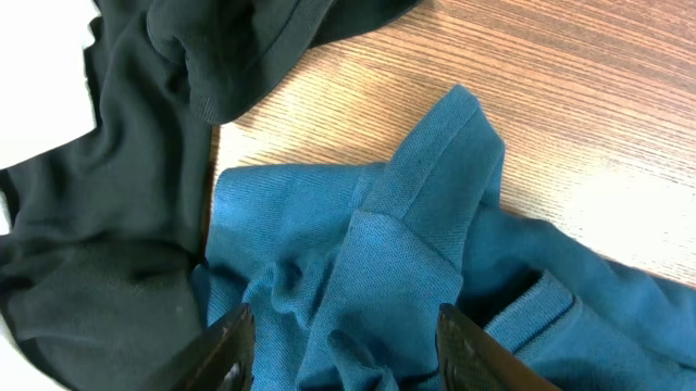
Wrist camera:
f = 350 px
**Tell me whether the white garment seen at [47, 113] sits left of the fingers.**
yep

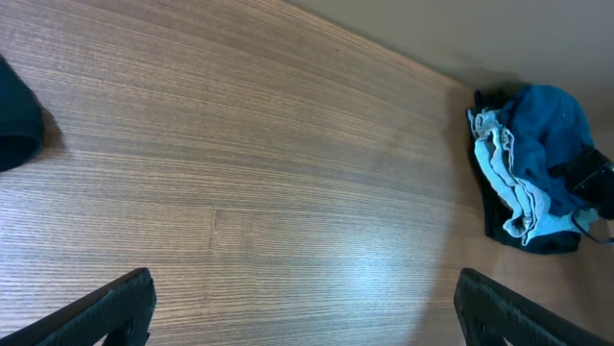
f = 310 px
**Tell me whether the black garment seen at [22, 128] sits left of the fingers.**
yep

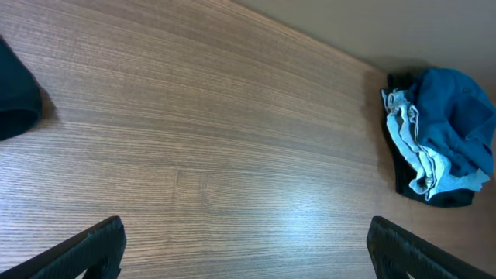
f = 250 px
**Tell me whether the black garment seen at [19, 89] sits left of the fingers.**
yep

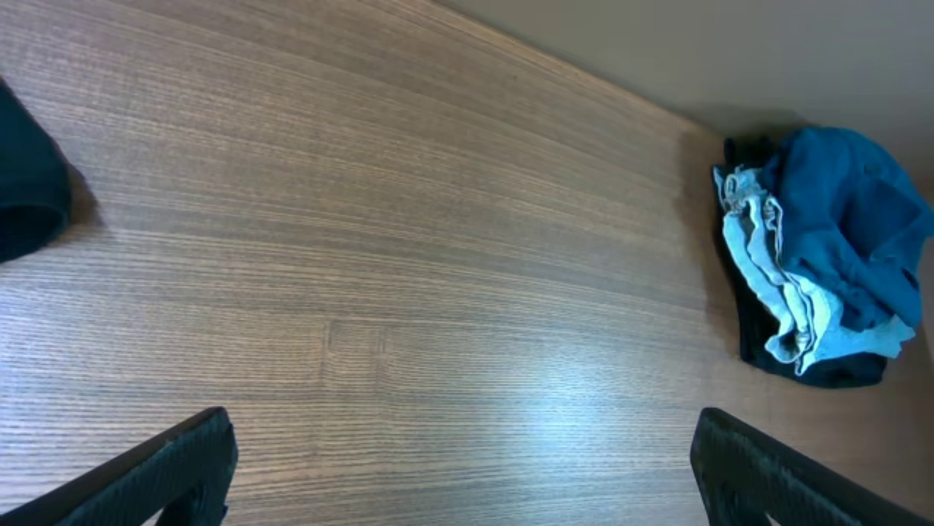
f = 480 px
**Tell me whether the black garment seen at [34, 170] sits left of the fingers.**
yep

